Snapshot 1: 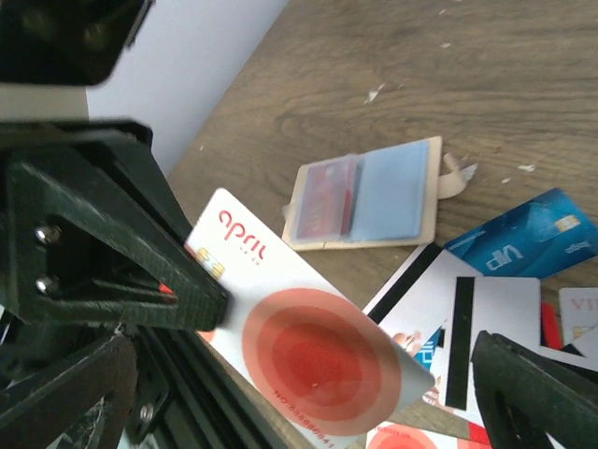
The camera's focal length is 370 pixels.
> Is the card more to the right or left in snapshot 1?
Right
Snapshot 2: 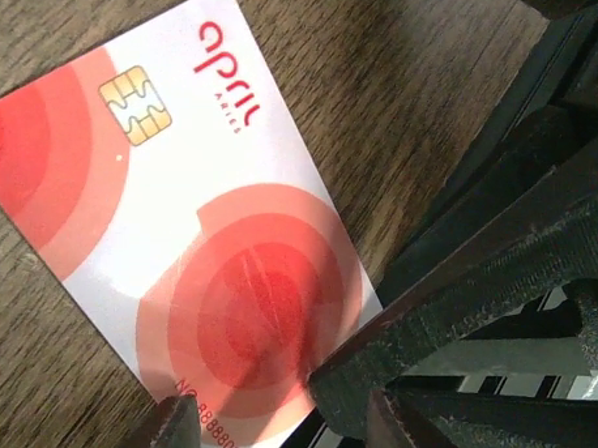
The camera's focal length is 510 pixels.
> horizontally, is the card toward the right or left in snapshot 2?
Left
